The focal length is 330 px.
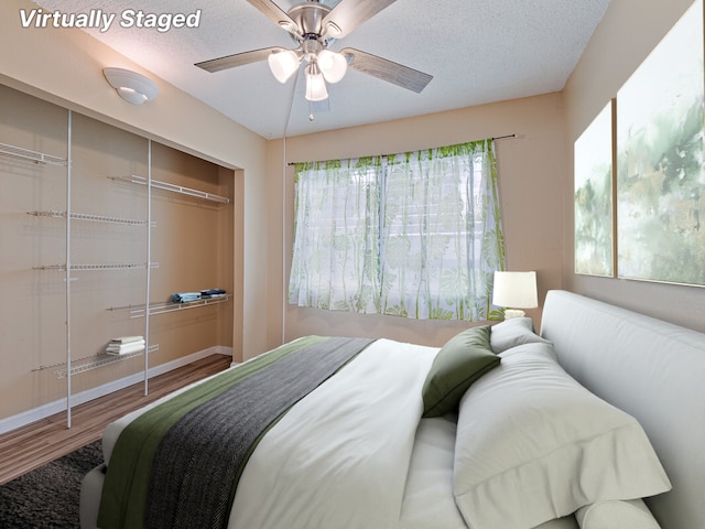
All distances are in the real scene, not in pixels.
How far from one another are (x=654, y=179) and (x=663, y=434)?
0.93 metres

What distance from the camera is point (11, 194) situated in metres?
2.35

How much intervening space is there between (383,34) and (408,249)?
5.93ft

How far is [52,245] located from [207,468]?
2.57m

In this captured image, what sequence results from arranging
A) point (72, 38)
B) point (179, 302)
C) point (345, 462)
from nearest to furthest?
point (345, 462), point (72, 38), point (179, 302)

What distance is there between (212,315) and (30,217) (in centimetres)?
214

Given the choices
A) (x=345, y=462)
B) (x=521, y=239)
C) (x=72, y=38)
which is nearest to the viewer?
(x=345, y=462)

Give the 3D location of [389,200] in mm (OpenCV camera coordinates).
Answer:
(380, -663, 3383)

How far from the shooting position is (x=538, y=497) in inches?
32.5

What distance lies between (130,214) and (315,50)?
2.52m

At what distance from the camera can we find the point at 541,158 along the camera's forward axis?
2891 millimetres

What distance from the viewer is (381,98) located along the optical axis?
117 inches

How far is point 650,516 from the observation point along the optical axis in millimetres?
725

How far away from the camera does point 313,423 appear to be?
1231mm

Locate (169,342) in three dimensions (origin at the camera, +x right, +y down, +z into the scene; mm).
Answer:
(-2023, 857, 3625)

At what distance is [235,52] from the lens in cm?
233

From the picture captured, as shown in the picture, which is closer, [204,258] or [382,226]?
[382,226]

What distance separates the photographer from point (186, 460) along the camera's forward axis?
109 cm

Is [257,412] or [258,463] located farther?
[257,412]

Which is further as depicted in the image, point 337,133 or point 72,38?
point 337,133

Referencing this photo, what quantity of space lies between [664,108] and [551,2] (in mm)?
1178

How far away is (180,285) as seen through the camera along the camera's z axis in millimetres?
3764

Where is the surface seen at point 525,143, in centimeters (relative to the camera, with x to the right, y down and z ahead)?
(155, -108, 294)
